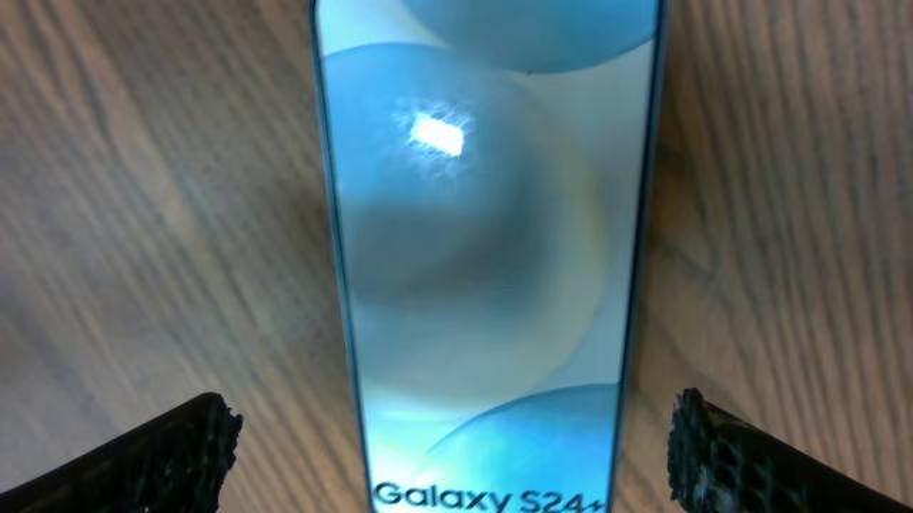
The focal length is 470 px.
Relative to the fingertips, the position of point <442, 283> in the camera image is higher.
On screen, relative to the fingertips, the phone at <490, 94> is higher.
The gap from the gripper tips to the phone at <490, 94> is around 0.070 m.
